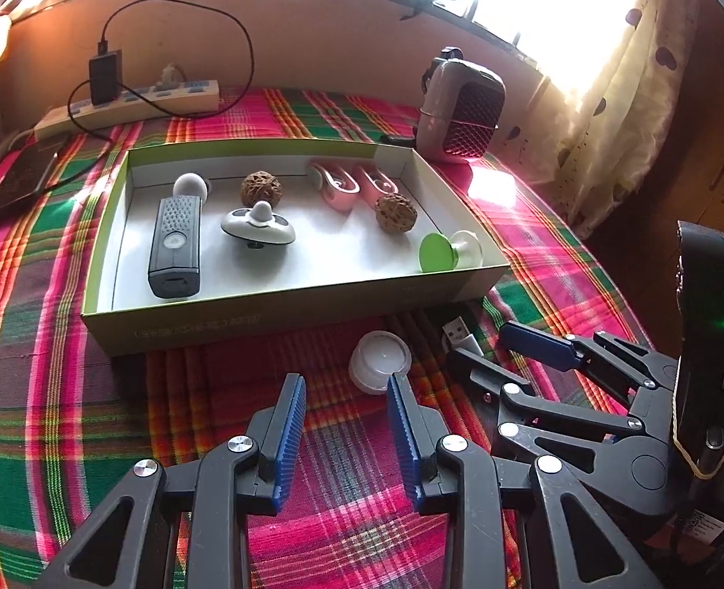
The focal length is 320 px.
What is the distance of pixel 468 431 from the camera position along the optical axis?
5.97 inches

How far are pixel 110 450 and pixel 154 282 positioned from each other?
83mm

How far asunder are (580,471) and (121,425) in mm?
180

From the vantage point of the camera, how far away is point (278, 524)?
100mm

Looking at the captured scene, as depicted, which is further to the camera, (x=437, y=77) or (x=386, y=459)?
(x=437, y=77)

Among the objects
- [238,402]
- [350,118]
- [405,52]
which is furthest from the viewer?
[405,52]

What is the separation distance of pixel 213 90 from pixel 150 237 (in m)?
0.255

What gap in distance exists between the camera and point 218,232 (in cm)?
18.5

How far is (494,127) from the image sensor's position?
34.7 centimetres

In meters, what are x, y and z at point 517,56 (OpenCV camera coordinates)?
(0.342, -0.510, 0.488)

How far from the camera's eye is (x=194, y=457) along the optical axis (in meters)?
0.106

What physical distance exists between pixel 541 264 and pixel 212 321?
29.2 cm

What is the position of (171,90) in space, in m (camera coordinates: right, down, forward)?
(-0.230, -0.255, 0.284)

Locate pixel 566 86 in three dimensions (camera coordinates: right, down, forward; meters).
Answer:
(0.481, -0.480, 0.511)

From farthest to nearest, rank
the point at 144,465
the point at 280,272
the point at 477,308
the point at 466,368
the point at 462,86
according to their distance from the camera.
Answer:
the point at 462,86, the point at 477,308, the point at 280,272, the point at 466,368, the point at 144,465

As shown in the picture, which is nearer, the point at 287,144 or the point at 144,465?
the point at 144,465

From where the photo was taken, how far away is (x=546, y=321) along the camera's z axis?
22.9 cm

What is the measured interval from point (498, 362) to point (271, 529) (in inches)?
6.27

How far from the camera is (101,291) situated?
116 millimetres

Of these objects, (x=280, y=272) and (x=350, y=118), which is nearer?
(x=280, y=272)

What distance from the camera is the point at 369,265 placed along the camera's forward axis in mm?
206

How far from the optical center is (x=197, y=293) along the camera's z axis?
0.154 meters

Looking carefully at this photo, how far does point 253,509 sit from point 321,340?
103mm
